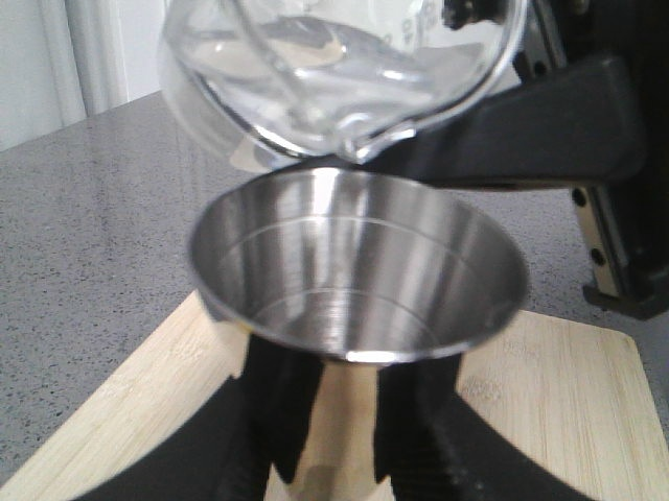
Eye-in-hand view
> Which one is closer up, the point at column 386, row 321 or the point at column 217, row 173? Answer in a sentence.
Comparing the point at column 386, row 321 and the point at column 217, row 173, the smaller distance from the camera belongs to the point at column 386, row 321.
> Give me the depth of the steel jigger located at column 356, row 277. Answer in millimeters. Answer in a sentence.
The image puts the steel jigger located at column 356, row 277 at a depth of 96 mm.
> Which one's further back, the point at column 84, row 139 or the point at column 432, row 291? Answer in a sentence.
Measured from the camera, the farther of the point at column 84, row 139 and the point at column 432, row 291 is the point at column 84, row 139.
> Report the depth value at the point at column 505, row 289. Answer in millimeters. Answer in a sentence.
Along the camera's viewing axis, the point at column 505, row 289 is 74 mm out.
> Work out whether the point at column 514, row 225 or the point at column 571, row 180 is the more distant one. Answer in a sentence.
Seen from the camera, of the point at column 514, row 225 and the point at column 571, row 180 the further one is the point at column 514, row 225.
